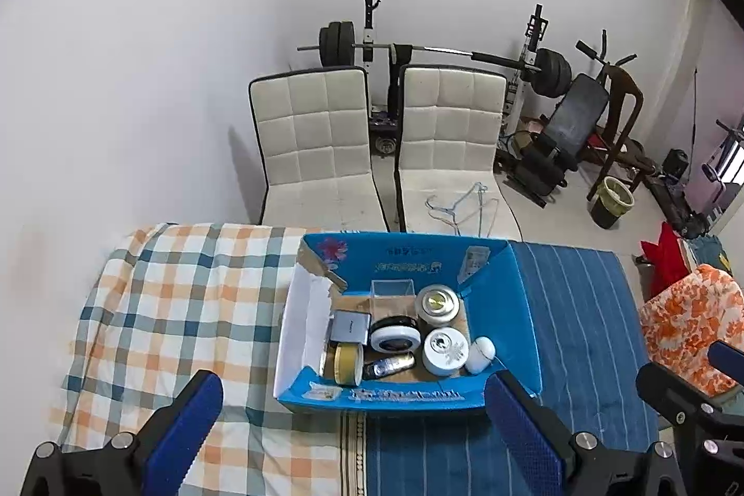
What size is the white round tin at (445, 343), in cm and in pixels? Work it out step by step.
Real size ≈ 7.6 cm
Endpoints: (445, 326), (445, 377)
Size in the image = 377 − 326 = 51 px
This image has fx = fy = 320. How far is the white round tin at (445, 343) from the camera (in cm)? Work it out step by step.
Distance = focal length × real size / size in the image = 320 × 7.6 / 51 = 47.7 cm
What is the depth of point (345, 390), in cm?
42.5
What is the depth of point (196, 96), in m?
0.803
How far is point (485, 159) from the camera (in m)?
1.137
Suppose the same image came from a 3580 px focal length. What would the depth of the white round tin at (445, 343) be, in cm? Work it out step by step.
Distance = focal length × real size / size in the image = 3580 × 7.6 / 51 = 533.5 cm
